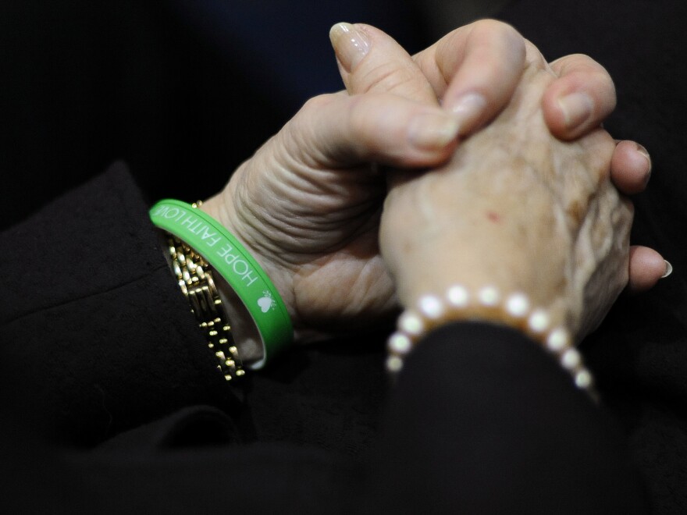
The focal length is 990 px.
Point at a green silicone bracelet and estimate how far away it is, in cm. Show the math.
Position in the image: (231, 269)
Opposite edges: (170, 199), (290, 341)
Size in pixels = √((290 − 170)² + (341 − 199)²) = 186 px
Physical size ≈ 7.1 cm
Depth = focal length × physical size ÷ size in pixels = 990 × 7.1 ÷ 186 = 37.8 cm
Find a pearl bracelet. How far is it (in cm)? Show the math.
Position in the image: (486, 311)
Opposite edges: (402, 314), (572, 341)
Size in pixels = √((572 − 402)² + (341 − 314)²) = 172 px
Physical size ≈ 5.1 cm
Depth = focal length × physical size ÷ size in pixels = 990 × 5.1 ÷ 172 = 29.4 cm
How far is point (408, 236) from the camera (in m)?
0.313
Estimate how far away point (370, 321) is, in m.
0.402
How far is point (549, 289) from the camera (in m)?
0.311
